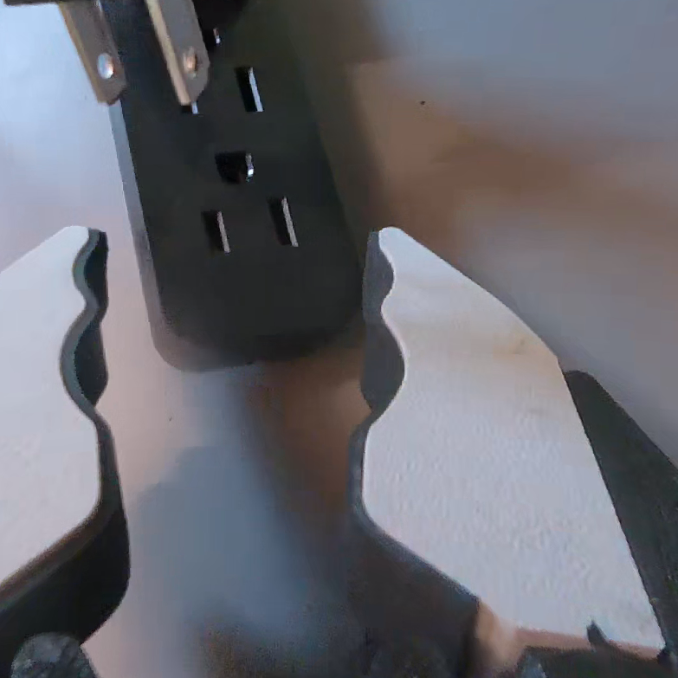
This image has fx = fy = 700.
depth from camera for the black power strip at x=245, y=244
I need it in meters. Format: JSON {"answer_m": 0.132}
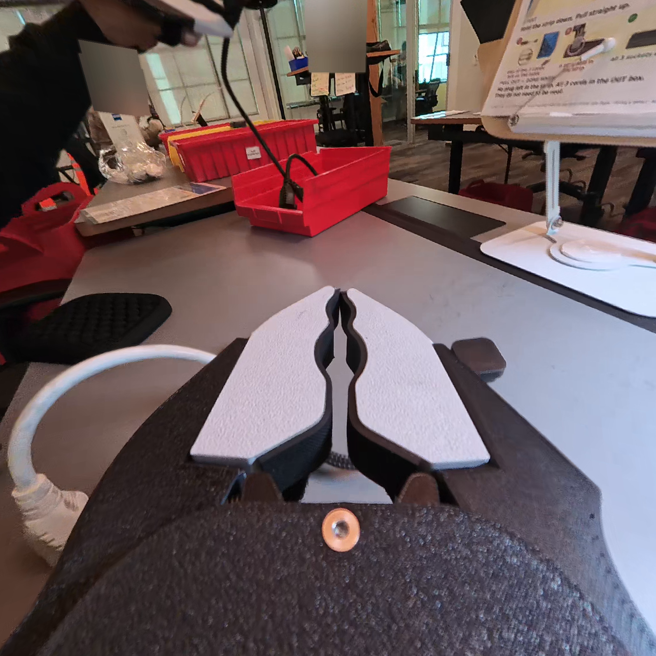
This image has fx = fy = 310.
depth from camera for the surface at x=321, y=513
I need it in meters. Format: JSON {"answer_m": 0.053}
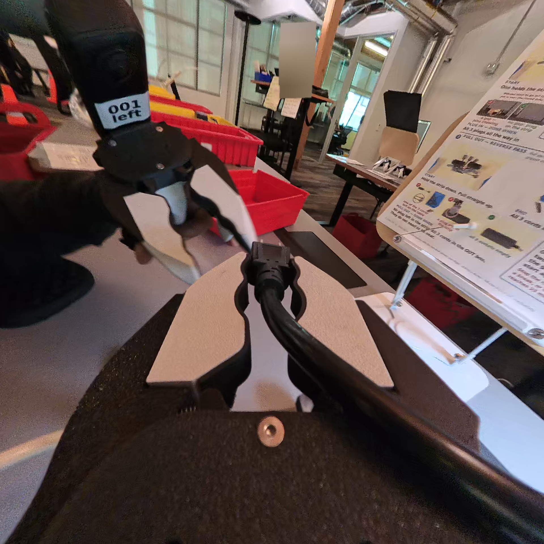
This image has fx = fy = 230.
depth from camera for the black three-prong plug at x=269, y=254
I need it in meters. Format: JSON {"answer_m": 0.130}
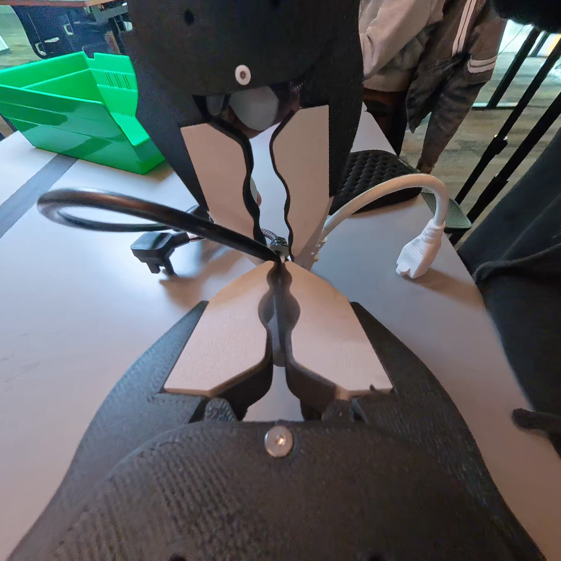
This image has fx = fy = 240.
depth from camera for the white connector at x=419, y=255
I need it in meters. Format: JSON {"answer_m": 0.231}
